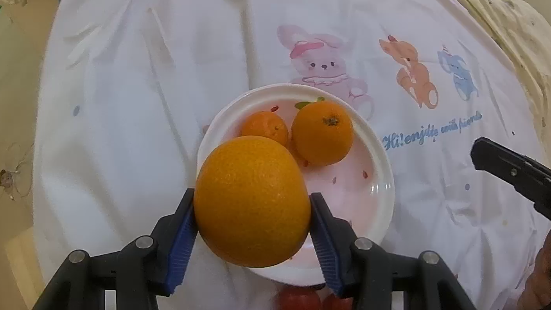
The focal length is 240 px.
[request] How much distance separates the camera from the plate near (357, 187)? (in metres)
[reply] 0.237 m
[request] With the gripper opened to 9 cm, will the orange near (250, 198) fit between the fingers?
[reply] yep
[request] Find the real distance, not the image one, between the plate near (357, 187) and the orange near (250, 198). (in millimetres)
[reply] 189 mm
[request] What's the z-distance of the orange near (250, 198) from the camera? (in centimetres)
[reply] 8.7 cm
